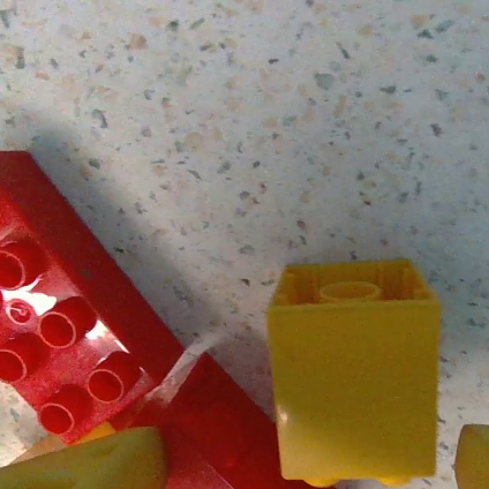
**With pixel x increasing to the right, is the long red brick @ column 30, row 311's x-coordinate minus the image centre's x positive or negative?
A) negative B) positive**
A

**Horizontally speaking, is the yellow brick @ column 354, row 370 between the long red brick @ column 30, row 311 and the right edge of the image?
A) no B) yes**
B

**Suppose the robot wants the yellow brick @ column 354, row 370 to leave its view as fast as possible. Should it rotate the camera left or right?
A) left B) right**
A

